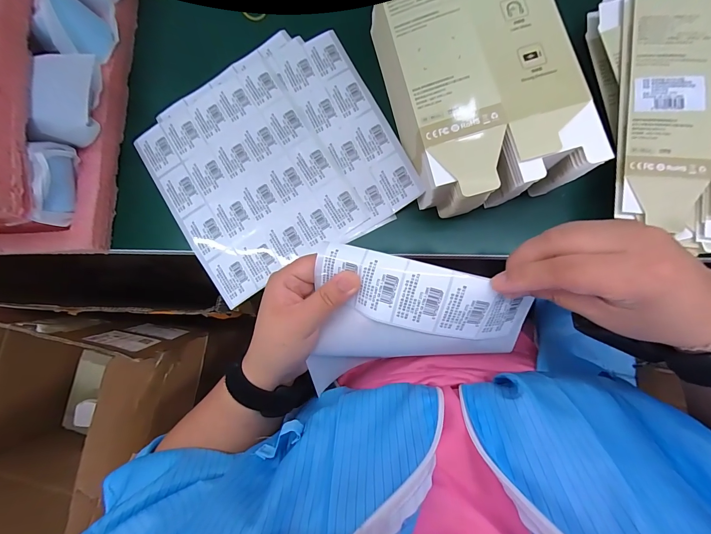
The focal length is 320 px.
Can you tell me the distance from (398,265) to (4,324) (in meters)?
0.722

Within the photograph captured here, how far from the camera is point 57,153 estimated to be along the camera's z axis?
289mm

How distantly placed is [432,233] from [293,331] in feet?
0.524

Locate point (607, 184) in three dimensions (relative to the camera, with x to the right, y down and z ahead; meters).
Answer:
(0.212, -0.070, 0.273)

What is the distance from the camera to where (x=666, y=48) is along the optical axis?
26.8 cm

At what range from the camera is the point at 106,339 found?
0.590 m

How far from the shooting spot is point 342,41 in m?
0.338

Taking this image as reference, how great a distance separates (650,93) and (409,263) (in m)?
0.248

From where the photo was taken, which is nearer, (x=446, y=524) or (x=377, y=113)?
(x=446, y=524)

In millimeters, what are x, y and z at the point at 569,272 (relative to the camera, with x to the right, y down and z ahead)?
(116, 3, 176)

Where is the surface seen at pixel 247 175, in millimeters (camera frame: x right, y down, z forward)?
(-110, -94, 331)

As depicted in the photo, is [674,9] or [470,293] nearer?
[470,293]

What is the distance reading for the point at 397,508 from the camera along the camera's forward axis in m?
0.155

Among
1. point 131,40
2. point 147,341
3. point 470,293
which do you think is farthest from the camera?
point 147,341

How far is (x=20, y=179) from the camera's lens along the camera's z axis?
25.3 cm

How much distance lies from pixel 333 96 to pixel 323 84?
1.8 cm

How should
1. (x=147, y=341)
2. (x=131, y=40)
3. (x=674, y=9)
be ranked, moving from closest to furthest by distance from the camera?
1. (x=674, y=9)
2. (x=131, y=40)
3. (x=147, y=341)

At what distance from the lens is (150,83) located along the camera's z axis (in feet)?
1.218

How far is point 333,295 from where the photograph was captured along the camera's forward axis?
0.237 metres

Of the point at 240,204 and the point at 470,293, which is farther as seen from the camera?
the point at 240,204

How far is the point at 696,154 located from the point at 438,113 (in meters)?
0.210

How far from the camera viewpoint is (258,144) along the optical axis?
1.090ft

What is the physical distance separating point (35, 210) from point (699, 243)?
1.774ft
